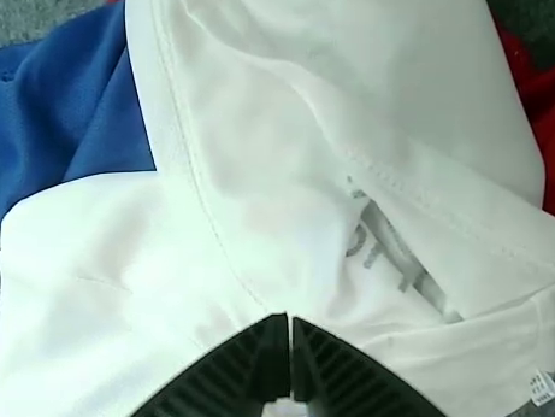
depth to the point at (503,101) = 167 mm.
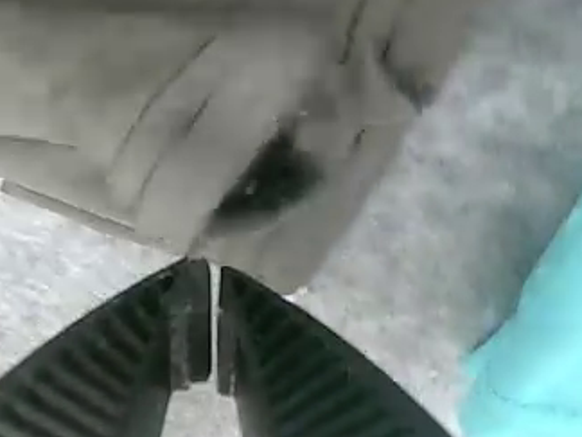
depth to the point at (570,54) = 148 mm.
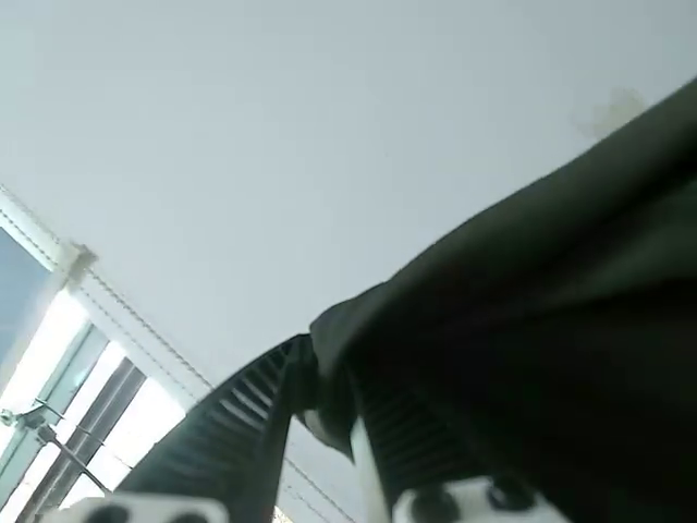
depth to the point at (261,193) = 565 mm.
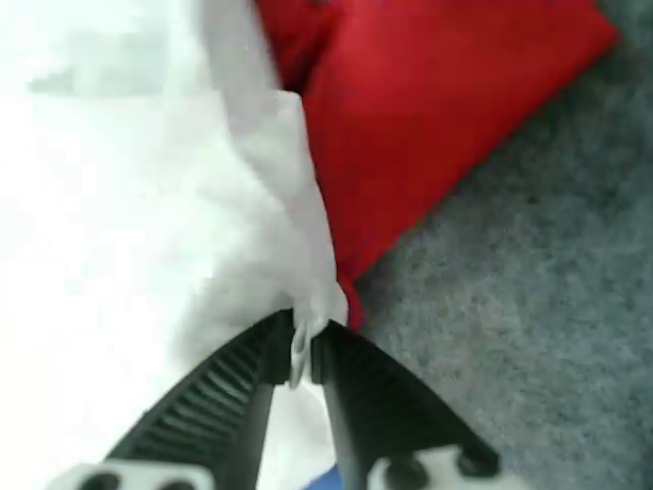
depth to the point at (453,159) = 132 mm.
